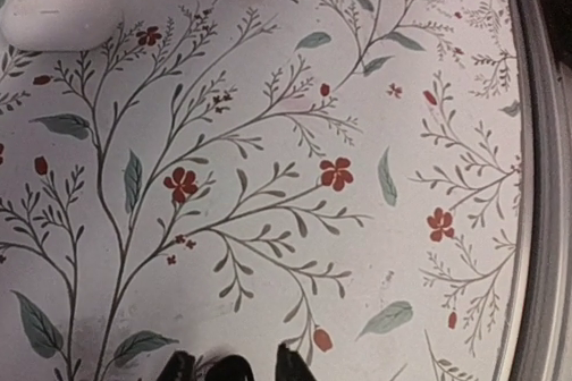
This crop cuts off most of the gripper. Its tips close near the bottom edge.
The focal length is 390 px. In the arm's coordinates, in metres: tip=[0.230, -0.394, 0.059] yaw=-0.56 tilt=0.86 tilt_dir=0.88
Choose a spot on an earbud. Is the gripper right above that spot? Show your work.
Earbud: pixel (232, 374)
Where the gripper would land: (216, 353)
Offset right in the image ≈ 0.006 m
Offset up in the image ≈ -0.008 m
Image right, in the arm's axes = (cos(yaw), sin(yaw)) = (cos(-0.56), sin(-0.56)) = (0.847, -0.531)
Image up, in the arm's axes = (-sin(yaw), cos(yaw)) = (0.531, 0.847)
Move = offset right · image right + offset up · image up = 0.006 · (0.847, -0.531) + (-0.008) · (0.531, 0.847) = (0.001, -0.010) m
New position = tip + move = (0.230, -0.394) + (0.001, -0.010) = (0.231, -0.404) m
Distance to move = √(0.001² + (-0.010)²) = 0.010 m
Lined up (within 0.02 m)? 0.010 < 0.02, so yes
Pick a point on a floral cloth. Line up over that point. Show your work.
Floral cloth: pixel (279, 161)
Where the gripper would land: (216, 353)
Offset right in the image ≈ 0.028 m
Offset up in the image ≈ 0.086 m
Image right, in the arm's axes = (cos(yaw), sin(yaw)) = (cos(-0.56), sin(-0.56)) = (0.847, -0.531)
Image up, in the arm's axes = (-sin(yaw), cos(yaw)) = (0.531, 0.847)
Move = offset right · image right + offset up · image up = 0.028 · (0.847, -0.531) + 0.086 · (0.531, 0.847) = (0.069, 0.058) m
New position = tip + move = (0.230, -0.394) + (0.069, 0.058) = (0.299, -0.336) m
Distance to move = √(0.069² + 0.058²) = 0.090 m
Lined up before the move (within 0.02 m)? 0.090 ≥ 0.02, so no
